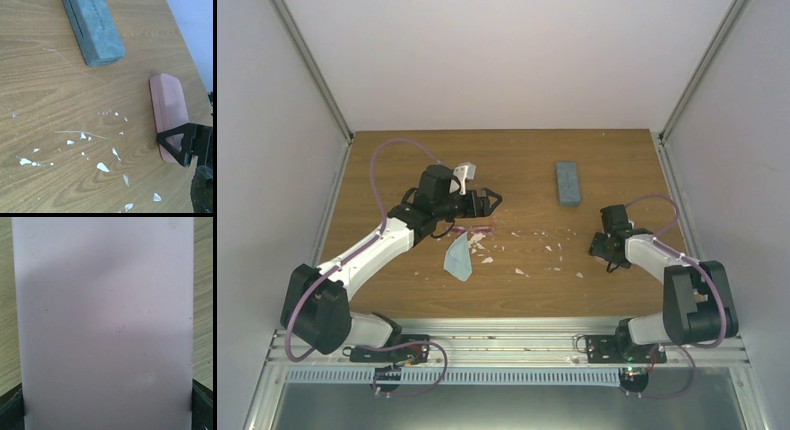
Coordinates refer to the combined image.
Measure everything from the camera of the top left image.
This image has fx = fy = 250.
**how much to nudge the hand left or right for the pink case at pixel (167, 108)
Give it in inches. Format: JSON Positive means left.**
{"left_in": -5.3}

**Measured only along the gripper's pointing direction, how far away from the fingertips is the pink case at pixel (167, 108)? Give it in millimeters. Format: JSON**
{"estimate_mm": 317}

